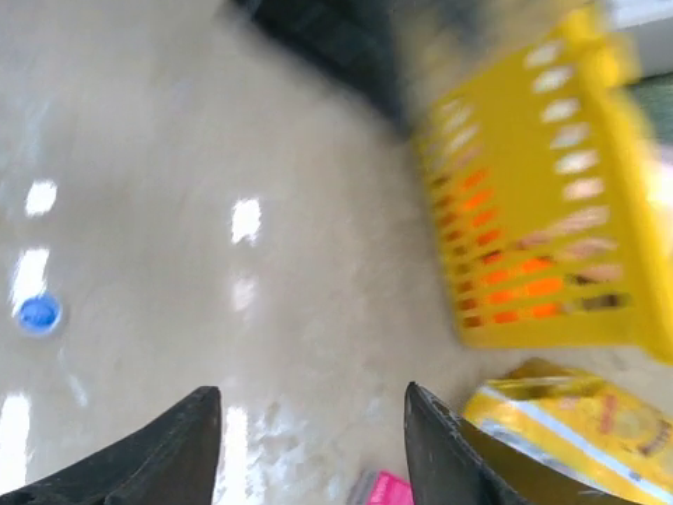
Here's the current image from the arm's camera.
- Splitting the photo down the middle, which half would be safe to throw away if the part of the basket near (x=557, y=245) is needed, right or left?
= left
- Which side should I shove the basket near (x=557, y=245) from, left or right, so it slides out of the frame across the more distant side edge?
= right
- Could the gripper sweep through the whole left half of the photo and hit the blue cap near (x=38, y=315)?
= yes
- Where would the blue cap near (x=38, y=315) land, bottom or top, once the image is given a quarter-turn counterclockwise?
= bottom
